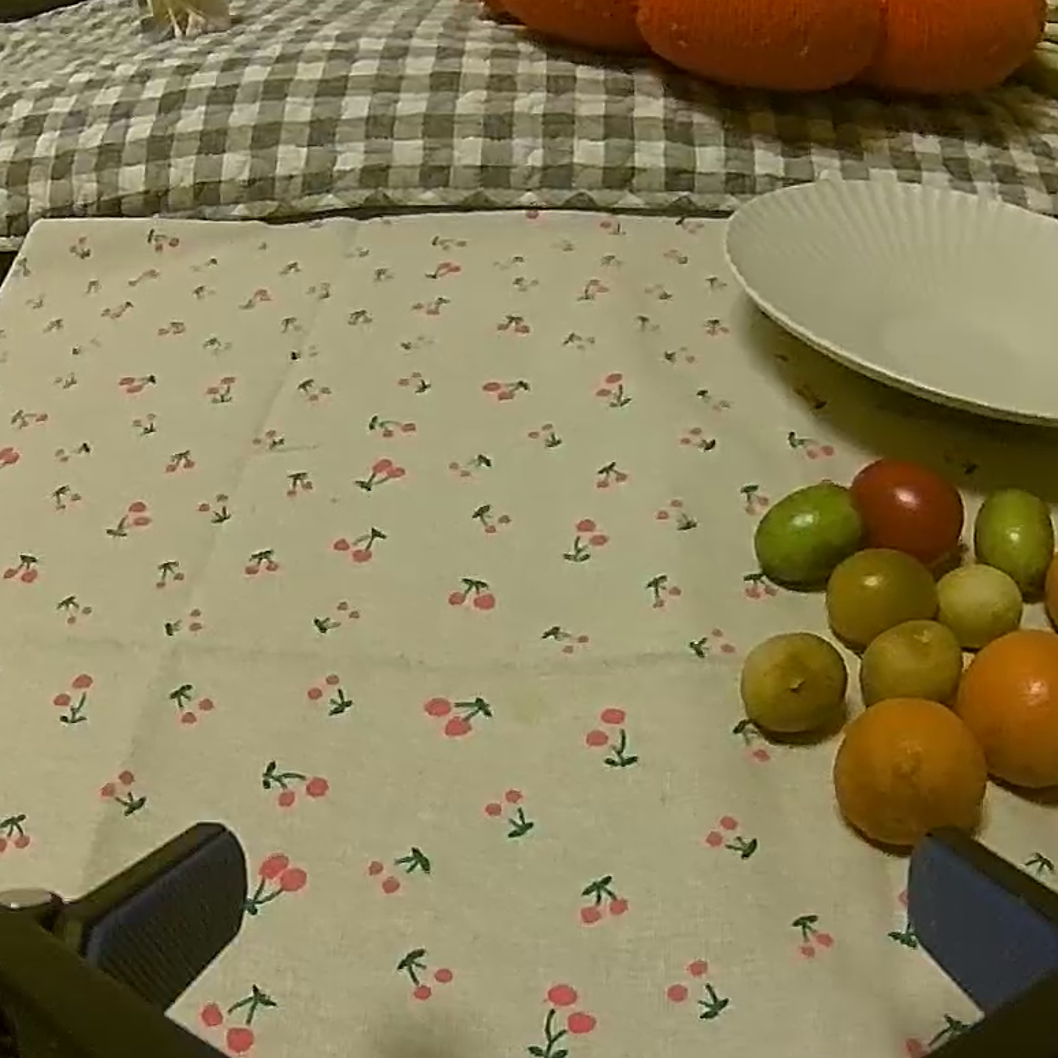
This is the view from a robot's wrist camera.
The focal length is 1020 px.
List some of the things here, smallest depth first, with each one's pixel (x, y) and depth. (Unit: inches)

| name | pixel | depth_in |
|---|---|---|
| orange fruit | [905, 770] | 8.6 |
| green fruit | [793, 684] | 9.7 |
| green fruit | [923, 659] | 9.8 |
| green fruit | [872, 591] | 10.6 |
| green fruit | [980, 603] | 10.8 |
| green fruit | [800, 539] | 11.3 |
| green fruit | [1013, 533] | 11.5 |
| red tomato | [906, 507] | 11.5 |

